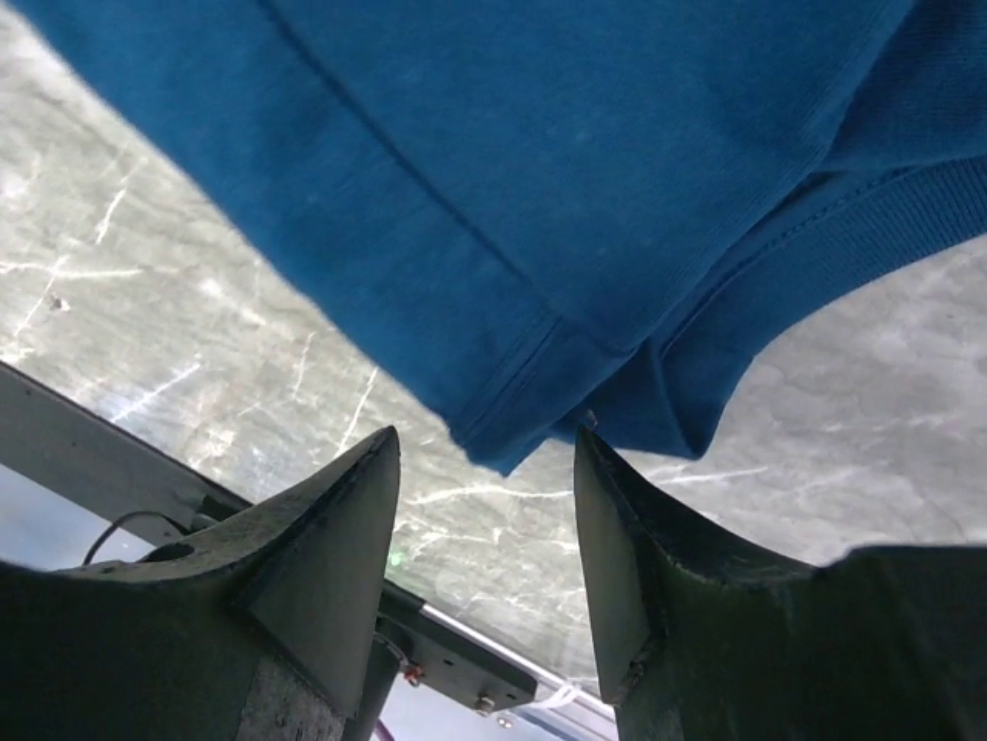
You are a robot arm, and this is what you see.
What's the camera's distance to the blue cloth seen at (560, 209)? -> approximately 120 millimetres
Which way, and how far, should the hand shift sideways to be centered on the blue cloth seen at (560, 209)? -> 16 millimetres right
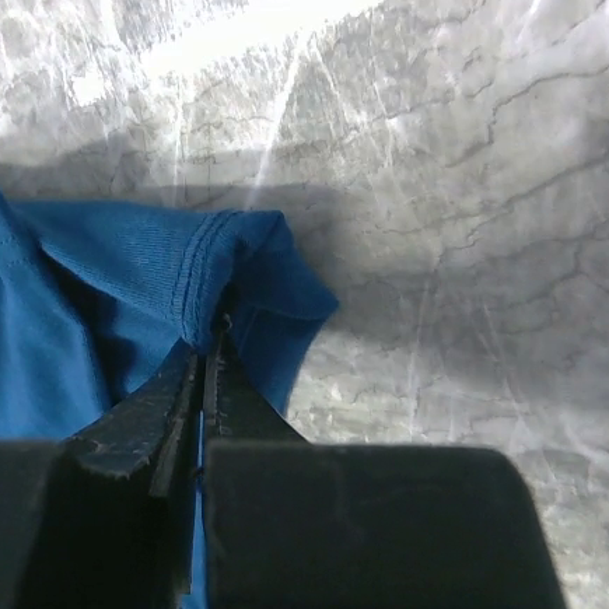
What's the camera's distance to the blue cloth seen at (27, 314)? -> approximately 187 millimetres
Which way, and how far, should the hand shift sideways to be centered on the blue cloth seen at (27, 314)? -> 63 millimetres left
